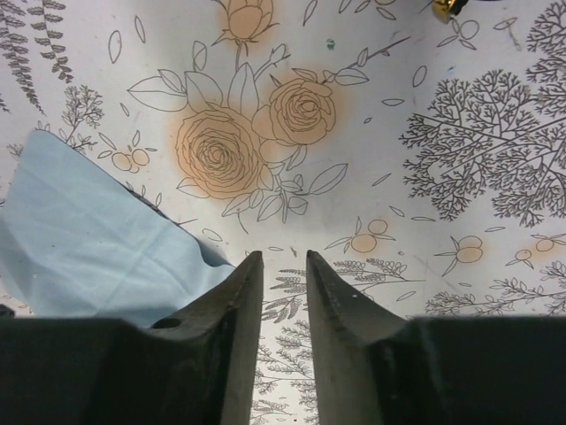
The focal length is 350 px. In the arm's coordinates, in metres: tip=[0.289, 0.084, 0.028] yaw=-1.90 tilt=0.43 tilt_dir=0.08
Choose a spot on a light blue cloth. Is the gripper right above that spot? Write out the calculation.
Light blue cloth: pixel (87, 251)
Going straight down, the gripper lands at: (290, 236)
Error right in the image: about -0.117 m
Error up in the image: about -0.020 m
Image right, in the arm's axes = (cos(yaw), sin(yaw)) = (cos(-1.90), sin(-1.90)) = (-0.323, -0.946)
Image up, in the arm's axes = (-sin(yaw), cos(yaw)) = (0.946, -0.323)
Move = error right * image right + error up * image up = -0.117 * (-0.323, -0.946) + (-0.020) * (0.946, -0.323) = (0.019, 0.117) m
New position = tip + move = (0.289, 0.084) + (0.019, 0.117) = (0.308, 0.201) m
Distance to move = sqrt(0.019^2 + 0.117^2) = 0.119 m
Lined up (within 0.02 m)? 0.119 >= 0.02, so no
